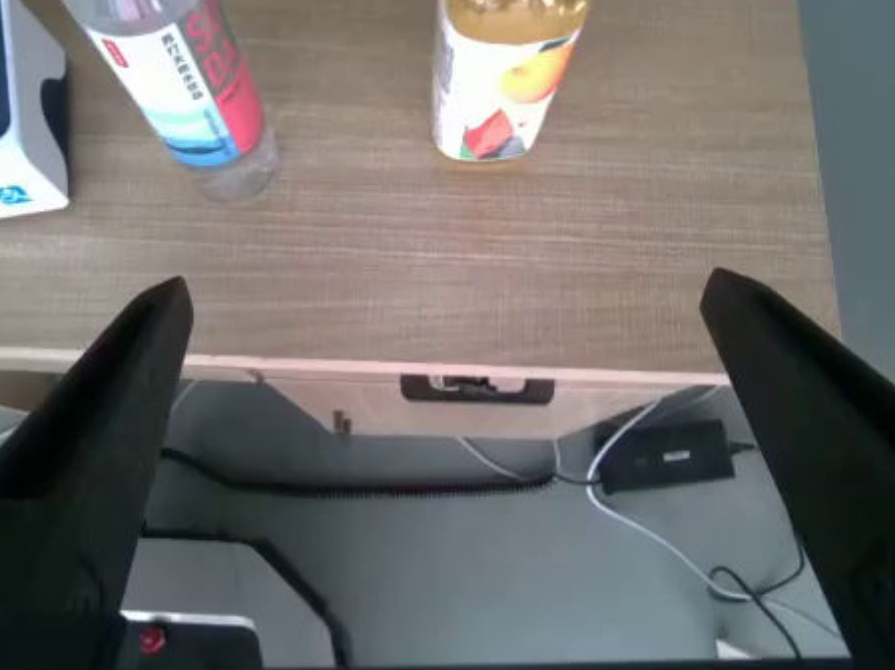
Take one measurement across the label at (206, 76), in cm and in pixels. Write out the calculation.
Real size ≈ 5.0 cm
Edge pixels: (141, 104), (243, 61)
Size in pixels = √((243 − 141)² + (104 − 61)²) = 111 px
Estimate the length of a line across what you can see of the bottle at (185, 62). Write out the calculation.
Real size ≈ 5.1 cm
Edge pixels: (134, 99), (230, 30)
Size in pixels = √((230 − 134)² + (99 − 30)²) = 118 px
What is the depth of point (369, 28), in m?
0.43
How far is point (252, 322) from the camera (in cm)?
37.3
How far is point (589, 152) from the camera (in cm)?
40.4
